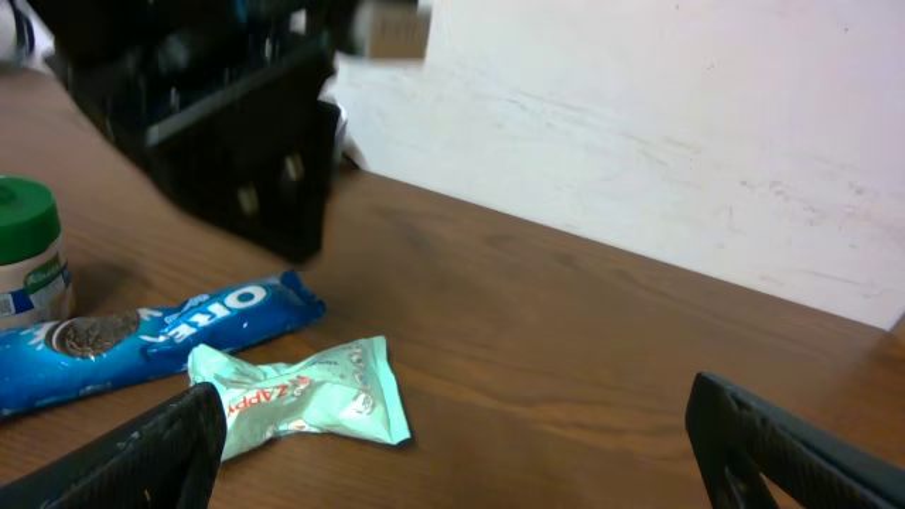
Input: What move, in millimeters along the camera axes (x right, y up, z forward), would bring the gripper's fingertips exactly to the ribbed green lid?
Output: (-225, 52, 150)
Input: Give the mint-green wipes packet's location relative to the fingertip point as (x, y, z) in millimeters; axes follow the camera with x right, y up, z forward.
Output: (-66, -46, 166)
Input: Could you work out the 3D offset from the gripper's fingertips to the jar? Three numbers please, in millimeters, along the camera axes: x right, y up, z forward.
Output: (-233, 18, 162)
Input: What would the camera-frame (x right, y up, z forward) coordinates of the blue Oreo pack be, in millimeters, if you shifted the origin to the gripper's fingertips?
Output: (-201, -22, 149)
